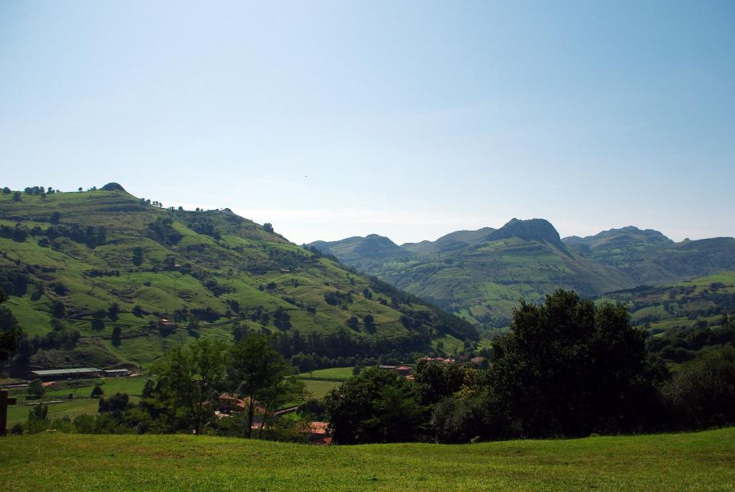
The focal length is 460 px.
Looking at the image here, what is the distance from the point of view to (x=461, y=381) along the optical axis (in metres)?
66.8

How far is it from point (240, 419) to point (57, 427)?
23.2m

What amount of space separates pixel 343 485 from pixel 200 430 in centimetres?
3557

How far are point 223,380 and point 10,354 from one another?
959 inches

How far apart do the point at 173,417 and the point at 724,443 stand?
204 ft

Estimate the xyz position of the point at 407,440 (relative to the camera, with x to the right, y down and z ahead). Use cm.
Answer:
(451, 2190, 5132)

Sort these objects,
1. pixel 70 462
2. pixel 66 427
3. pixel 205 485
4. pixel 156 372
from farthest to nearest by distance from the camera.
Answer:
pixel 66 427
pixel 156 372
pixel 70 462
pixel 205 485

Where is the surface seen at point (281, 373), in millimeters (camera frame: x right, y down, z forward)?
(-9276, 13921, 50131)

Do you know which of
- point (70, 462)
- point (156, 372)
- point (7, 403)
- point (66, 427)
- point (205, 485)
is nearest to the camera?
point (205, 485)

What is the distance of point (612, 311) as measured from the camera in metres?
51.6

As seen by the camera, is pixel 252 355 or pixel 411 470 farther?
pixel 252 355

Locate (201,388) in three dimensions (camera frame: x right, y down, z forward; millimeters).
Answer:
(-18038, 15594, 50229)

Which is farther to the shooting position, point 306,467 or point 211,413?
point 211,413

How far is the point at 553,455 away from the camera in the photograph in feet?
102

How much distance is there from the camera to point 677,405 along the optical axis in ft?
142

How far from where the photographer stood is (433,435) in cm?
5167

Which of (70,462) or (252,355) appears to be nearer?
(70,462)

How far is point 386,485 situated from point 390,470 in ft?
12.3

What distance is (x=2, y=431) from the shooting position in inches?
1370

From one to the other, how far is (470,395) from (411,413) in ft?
38.4

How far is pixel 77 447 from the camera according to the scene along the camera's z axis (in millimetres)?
30467

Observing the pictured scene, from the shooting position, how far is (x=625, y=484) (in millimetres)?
22631

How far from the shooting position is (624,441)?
33.5 meters
